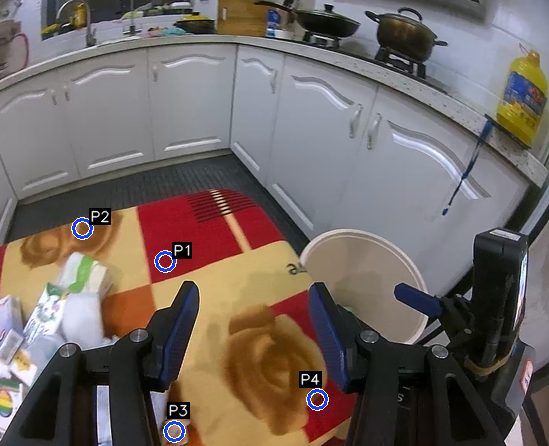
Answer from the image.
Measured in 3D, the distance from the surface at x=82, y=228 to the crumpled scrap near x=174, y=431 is 321 mm.
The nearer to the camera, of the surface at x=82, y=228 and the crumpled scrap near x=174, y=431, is the crumpled scrap near x=174, y=431.
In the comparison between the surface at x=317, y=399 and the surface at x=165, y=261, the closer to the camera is the surface at x=317, y=399.
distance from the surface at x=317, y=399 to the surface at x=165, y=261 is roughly 243 mm
